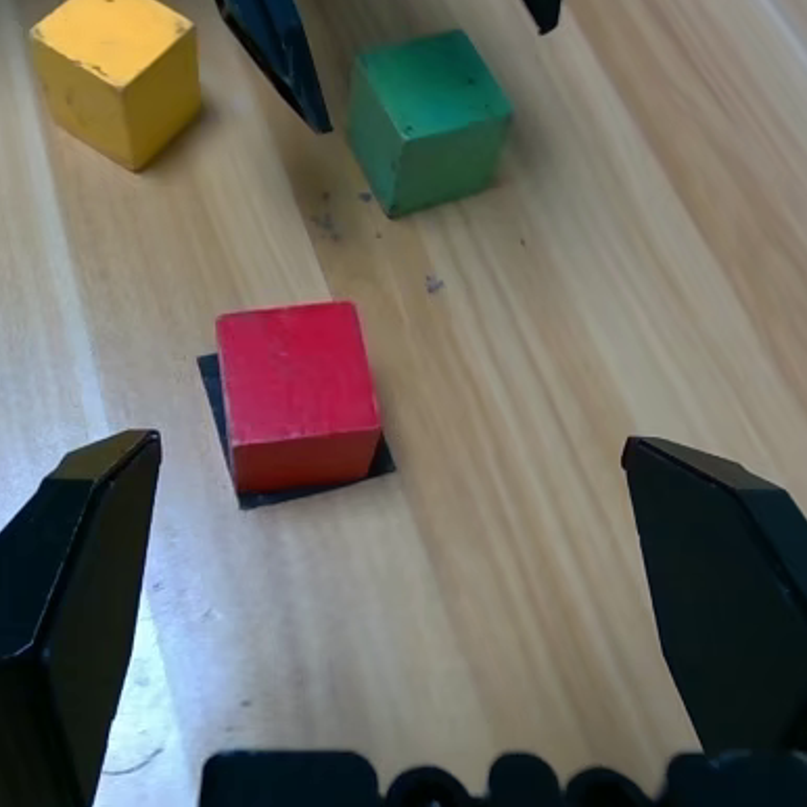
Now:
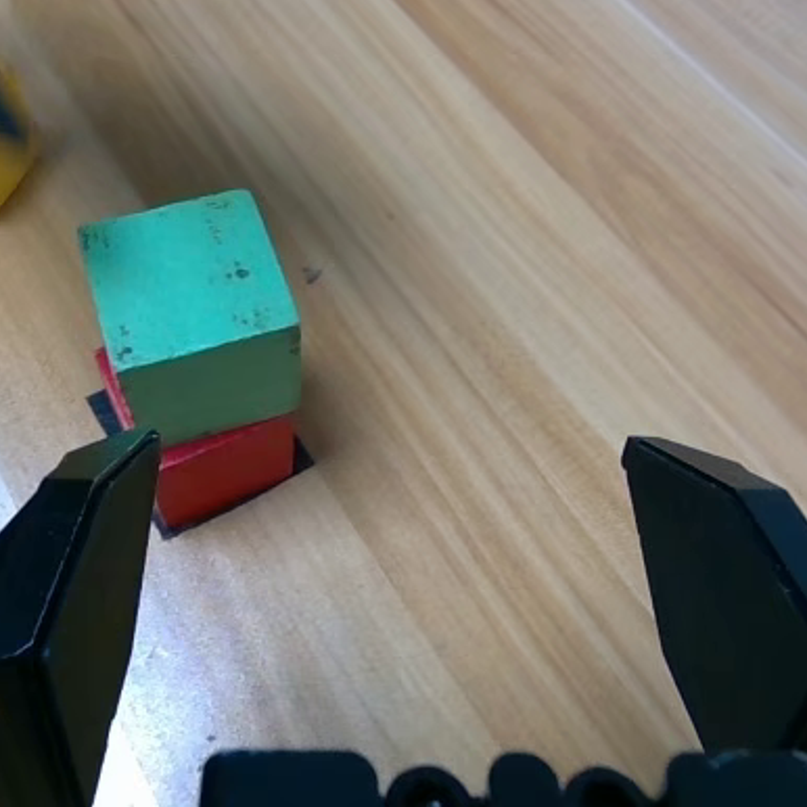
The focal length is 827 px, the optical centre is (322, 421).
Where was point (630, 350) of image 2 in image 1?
[729, 428]
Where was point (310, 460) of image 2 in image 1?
[392, 466]
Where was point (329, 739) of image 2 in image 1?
[349, 731]
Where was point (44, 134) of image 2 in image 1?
[211, 94]
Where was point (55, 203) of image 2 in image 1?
[205, 162]
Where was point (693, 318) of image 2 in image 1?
[800, 411]
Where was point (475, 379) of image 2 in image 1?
[568, 423]
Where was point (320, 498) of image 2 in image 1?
[394, 504]
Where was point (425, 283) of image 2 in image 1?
[541, 316]
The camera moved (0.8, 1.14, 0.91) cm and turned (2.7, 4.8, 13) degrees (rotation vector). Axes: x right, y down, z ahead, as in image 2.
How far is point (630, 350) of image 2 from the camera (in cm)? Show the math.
Same point in image 1: (729, 428)
Lens distortion: small
With the camera's turn undone = (729, 428) rotated by (-2.7, -4.8, -13) degrees = (642, 385)
Disparity in y = 385 - 350 = 35 px
Pixels from centre = 385 - 421 = -36 px
Depth = (focal length * move down - pixels from centre * move ahead) / disparity = (827 * 1.14 - (-36) * 0.91) / 35 = (942.78 - (-32.76)) / 35 = 975.54 / 35 = 27.9 cm
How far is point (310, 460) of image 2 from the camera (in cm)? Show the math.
Same point in image 1: (392, 466)
Lens distortion: small
With the camera's turn undone = (392, 466) rotated by (-2.7, -4.8, -13) degrees = (336, 496)
Disparity in y = 496 - 460 = 36 px
Pixels from centre = 496 - 421 = 75 px
Depth = (focal length * move down - pixels from centre * move ahead) / disparity = (827 * 1.14 - 75 * 0.91) / 36 = (942.78 - 68.25) / 36 = 874.53 / 36 = 24.3 cm
